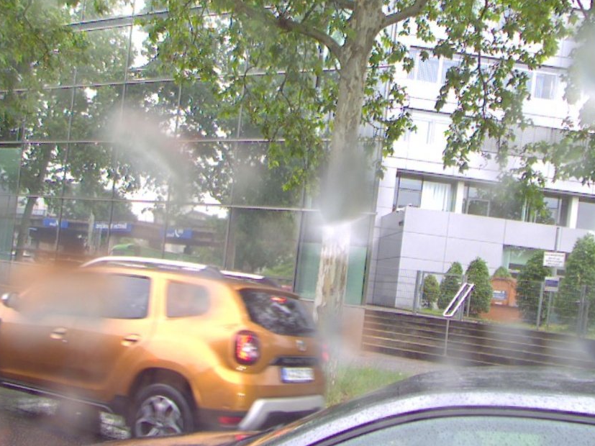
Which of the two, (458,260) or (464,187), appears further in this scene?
(464,187)

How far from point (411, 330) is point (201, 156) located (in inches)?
507

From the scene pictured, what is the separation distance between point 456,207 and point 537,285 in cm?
2204

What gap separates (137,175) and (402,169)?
55.0ft

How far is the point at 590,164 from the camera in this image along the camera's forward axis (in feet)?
29.5

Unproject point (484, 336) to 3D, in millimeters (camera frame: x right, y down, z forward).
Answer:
(4948, 2892, 18664)

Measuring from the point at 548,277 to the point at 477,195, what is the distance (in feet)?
79.6

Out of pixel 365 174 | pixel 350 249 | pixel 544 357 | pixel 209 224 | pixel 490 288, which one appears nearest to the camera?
pixel 350 249

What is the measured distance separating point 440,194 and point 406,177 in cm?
256

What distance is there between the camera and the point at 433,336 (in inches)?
749

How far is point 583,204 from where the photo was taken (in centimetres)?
4707

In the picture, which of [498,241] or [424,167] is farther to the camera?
[424,167]

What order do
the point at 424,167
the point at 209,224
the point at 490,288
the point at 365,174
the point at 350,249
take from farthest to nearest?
the point at 424,167 → the point at 490,288 → the point at 209,224 → the point at 365,174 → the point at 350,249

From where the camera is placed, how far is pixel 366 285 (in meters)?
19.2

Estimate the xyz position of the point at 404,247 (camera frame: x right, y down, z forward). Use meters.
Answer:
(5.70, 1.25, 37.76)

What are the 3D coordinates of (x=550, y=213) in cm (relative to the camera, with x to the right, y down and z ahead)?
(415, -13, 1181)

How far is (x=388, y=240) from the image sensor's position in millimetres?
41256

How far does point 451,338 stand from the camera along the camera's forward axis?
1875 cm

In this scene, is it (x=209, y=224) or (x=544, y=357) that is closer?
(x=544, y=357)

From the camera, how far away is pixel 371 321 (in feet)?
66.7

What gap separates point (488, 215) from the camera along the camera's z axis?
45.9 meters

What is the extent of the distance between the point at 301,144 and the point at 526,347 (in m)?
8.92

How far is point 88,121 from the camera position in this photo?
40027mm
